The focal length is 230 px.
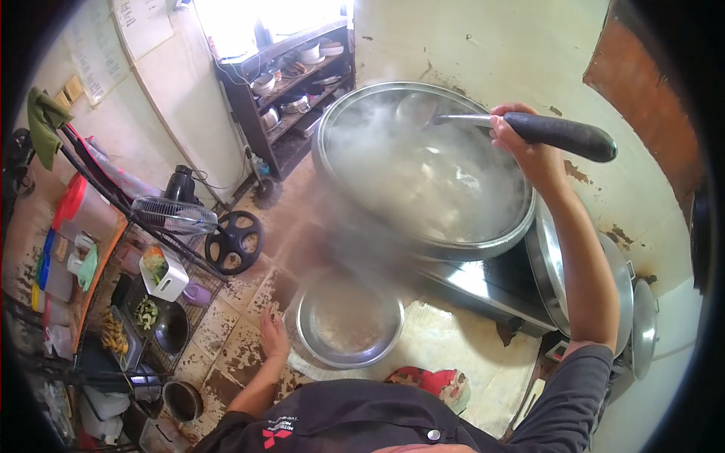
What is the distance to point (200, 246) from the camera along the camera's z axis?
1572 mm

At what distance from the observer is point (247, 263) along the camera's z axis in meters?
1.500

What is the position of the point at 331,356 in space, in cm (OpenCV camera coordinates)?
(-5.3, 28.1, 49.0)

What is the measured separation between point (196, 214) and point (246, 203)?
2.369ft

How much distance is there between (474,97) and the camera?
1.624ft

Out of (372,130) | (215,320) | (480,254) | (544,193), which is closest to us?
(544,193)

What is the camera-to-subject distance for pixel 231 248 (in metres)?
1.506

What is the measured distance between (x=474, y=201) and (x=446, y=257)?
0.755 ft

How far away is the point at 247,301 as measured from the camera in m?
1.384

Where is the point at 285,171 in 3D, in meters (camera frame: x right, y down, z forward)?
(-0.548, -0.518, 1.777)

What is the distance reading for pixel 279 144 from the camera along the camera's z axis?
1813 mm

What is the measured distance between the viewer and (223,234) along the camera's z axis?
1.501m

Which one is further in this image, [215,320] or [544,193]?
[215,320]

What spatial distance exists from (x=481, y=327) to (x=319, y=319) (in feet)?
1.456

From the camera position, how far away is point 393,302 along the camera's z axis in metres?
0.574

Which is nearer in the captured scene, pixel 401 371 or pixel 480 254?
pixel 480 254

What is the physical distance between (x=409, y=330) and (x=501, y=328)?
28.2 centimetres

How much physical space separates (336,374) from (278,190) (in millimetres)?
1604

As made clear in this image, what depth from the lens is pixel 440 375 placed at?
1.598ft

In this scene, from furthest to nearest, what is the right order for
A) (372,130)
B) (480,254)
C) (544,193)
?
(372,130), (480,254), (544,193)

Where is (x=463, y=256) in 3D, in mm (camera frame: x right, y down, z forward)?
(163, 31, 321)

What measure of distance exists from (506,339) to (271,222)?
172.8 centimetres
